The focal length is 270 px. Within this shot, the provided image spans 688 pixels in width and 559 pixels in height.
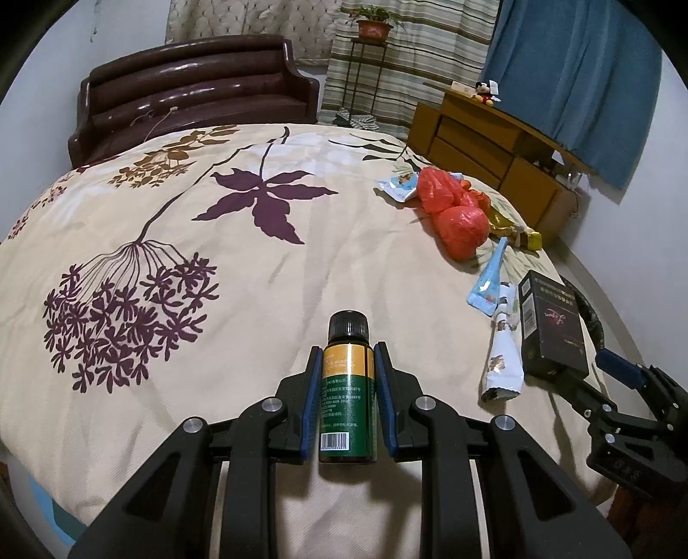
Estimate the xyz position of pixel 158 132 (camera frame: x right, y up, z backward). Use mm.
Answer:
(-1180, 978, -1106)

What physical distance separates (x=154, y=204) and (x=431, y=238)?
265 millimetres

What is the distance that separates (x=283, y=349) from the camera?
132 millimetres

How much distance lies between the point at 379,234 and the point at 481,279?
8.9cm

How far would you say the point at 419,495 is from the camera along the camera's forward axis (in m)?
0.092

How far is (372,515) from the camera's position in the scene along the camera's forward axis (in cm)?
8.3

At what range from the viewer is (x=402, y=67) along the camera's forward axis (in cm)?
167.4

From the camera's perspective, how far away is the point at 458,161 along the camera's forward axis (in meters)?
1.549

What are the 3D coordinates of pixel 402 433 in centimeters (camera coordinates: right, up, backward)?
(1.6, -4.1, -6.7)

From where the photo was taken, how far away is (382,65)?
1.654 m

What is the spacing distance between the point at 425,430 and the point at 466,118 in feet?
6.074

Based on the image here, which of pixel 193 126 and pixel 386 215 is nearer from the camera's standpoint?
pixel 386 215

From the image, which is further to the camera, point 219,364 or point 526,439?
point 219,364

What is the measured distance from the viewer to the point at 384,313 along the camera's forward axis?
0.160m

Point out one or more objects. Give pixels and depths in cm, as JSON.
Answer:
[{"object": "box", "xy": [552, 326], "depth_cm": 14.4}, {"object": "flowered bedspread", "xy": [215, 240], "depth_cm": 17.5}, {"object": "small brown bottle", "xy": [348, 386], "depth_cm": 9.8}]

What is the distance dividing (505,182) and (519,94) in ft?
3.015

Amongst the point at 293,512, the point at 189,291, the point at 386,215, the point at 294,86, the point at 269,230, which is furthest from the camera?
the point at 294,86

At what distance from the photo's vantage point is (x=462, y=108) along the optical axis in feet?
4.291
